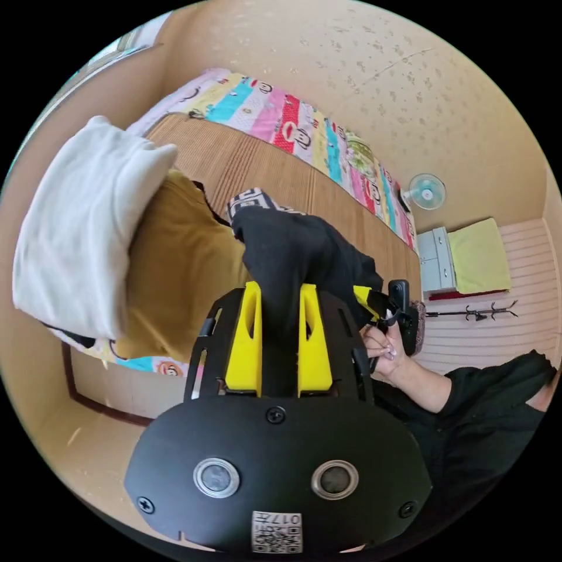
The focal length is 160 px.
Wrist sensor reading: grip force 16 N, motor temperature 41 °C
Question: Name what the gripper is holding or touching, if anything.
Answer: Black fabric between its jaws

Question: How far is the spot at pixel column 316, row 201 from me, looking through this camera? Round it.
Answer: approximately 63cm

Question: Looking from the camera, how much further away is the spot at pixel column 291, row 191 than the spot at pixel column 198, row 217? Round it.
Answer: approximately 32cm

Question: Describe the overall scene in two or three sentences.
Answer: A black and yellow gripper is working over a bed in a room with patterned beige wallpaper. The bed has a brown mat and colorful striped bedding, with white, mustard and black fabric items lying on it. A person in black is at the right, and a fan and a small cabinet with a yellow-green cover stand farther back.

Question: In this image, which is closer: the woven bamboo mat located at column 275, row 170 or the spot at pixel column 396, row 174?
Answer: the woven bamboo mat located at column 275, row 170

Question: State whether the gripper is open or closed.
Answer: The gripper is partly open, with a gap between its yellow jaws.

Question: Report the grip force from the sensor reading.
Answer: The grip force is 16 N.

